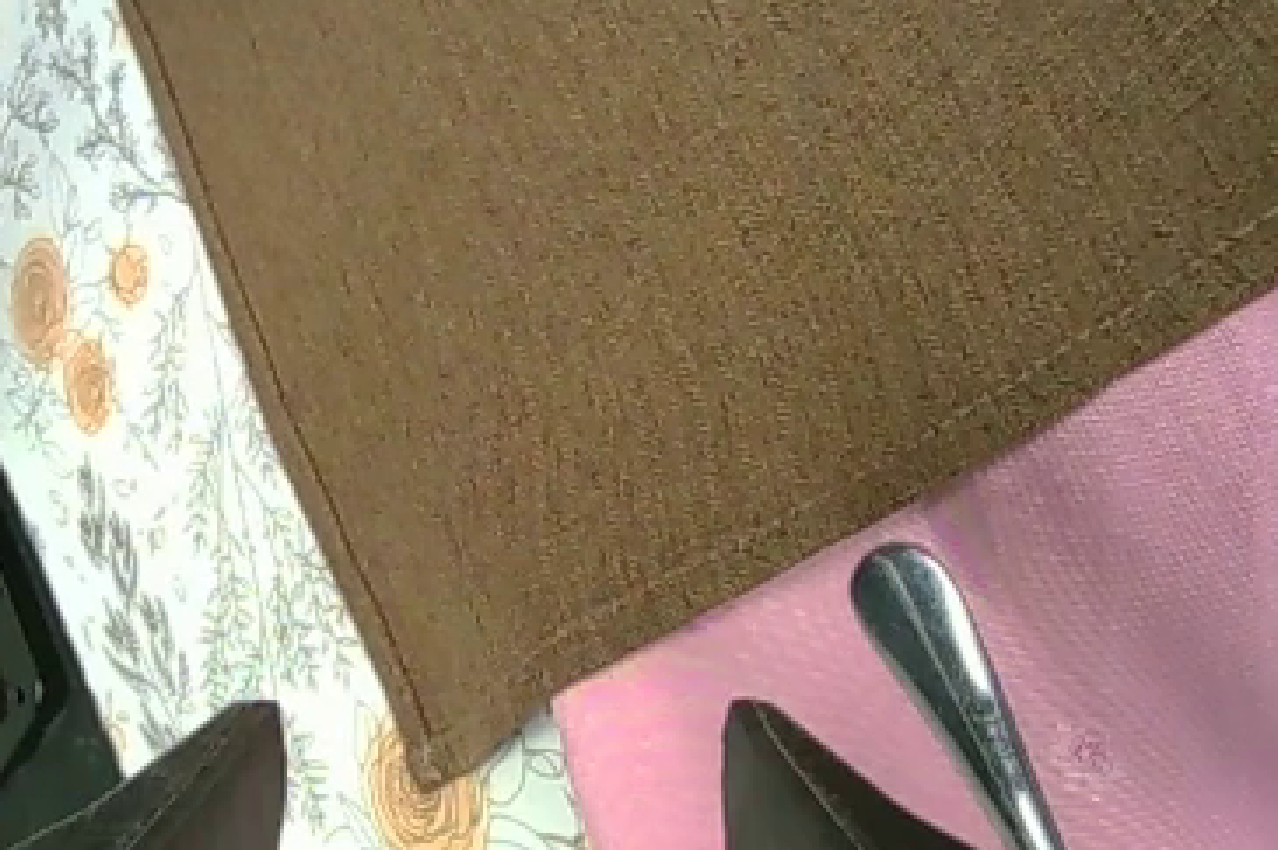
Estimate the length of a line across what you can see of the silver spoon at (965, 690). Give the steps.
Physical span ≈ 5.0 cm
Opposite edges: (873, 551), (1063, 836)
Span in pixels = √((1063 - 873)² + (836 - 551)²) = 343 px
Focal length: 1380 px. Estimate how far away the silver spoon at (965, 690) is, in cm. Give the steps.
Distance = focal length × physical span / span in pixels = 1380 × 5.0 / 343 = 20.1 cm
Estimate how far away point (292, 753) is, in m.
0.338
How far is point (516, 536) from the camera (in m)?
0.269
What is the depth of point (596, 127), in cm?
25.3
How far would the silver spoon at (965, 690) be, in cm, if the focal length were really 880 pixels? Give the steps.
Distance = focal length × physical span / span in pixels = 880 × 5.0 / 343 = 12.8 cm
